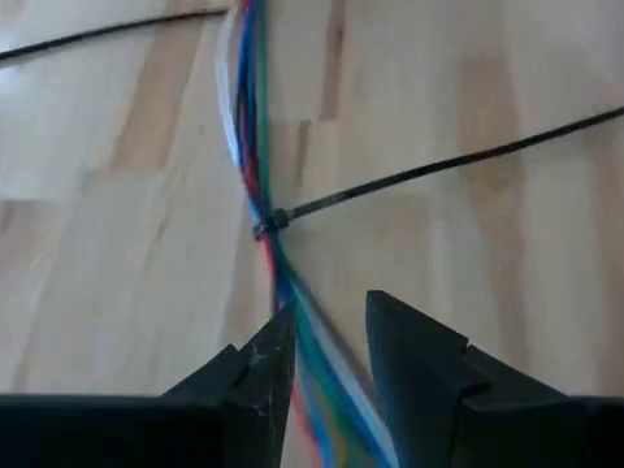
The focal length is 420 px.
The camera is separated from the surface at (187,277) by 189 millimeters.
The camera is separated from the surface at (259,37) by 252 millimeters.
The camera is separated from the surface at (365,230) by 195 millimeters.
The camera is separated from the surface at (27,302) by 187 millimeters.
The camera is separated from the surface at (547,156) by 207 millimeters.
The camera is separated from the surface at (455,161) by 208 millimeters.
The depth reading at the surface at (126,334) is 179 millimeters.
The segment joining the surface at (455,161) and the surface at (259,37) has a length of 138 millimeters.
